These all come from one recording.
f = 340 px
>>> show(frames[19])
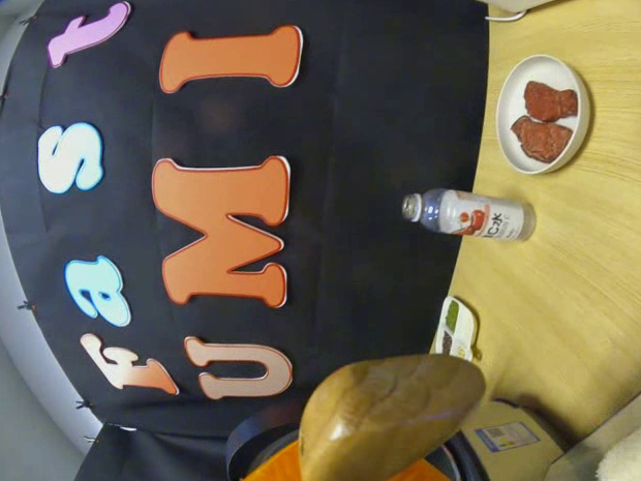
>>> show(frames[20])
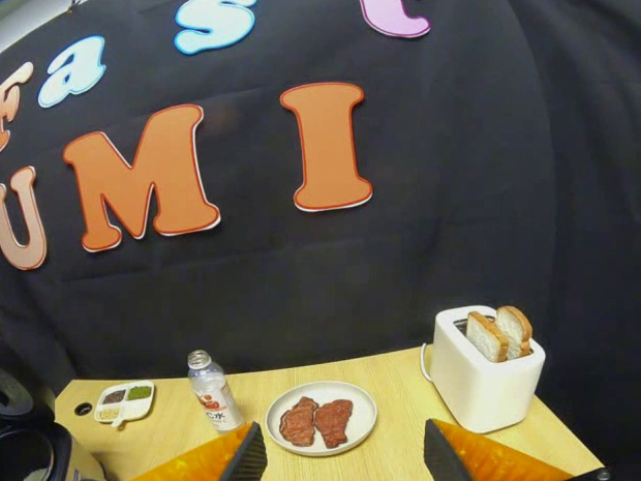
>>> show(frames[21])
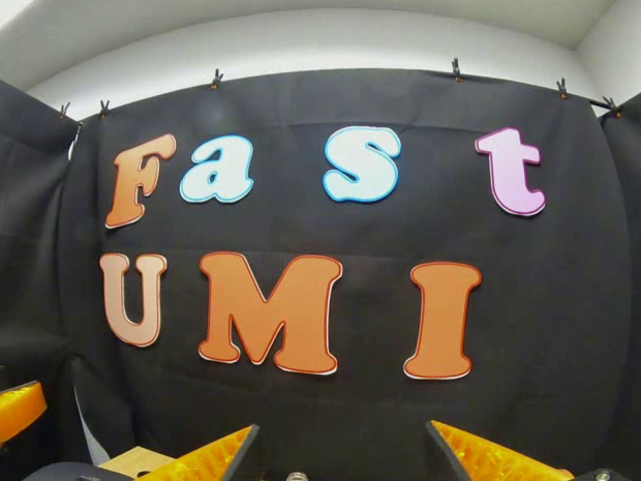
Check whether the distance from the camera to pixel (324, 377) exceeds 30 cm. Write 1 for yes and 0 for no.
1
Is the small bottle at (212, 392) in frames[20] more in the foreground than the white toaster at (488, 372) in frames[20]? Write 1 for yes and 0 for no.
0
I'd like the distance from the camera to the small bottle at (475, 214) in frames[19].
That's 37.7 cm.
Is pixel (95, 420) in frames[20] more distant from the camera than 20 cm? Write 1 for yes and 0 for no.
1
